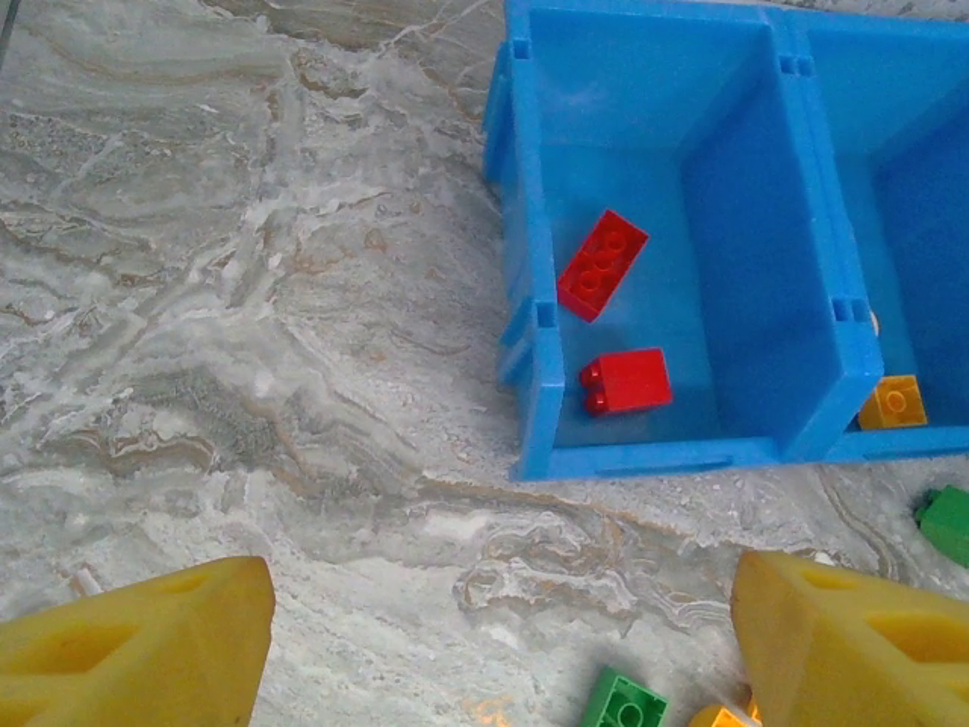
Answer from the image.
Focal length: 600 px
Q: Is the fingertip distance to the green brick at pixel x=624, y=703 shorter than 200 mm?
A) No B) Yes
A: A
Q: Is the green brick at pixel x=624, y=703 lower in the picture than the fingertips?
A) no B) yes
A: B
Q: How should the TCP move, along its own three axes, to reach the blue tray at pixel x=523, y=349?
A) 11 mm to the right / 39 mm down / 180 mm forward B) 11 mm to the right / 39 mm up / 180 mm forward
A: A
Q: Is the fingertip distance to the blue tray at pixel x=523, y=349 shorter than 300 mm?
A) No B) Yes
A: B
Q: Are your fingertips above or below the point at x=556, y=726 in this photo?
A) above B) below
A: A
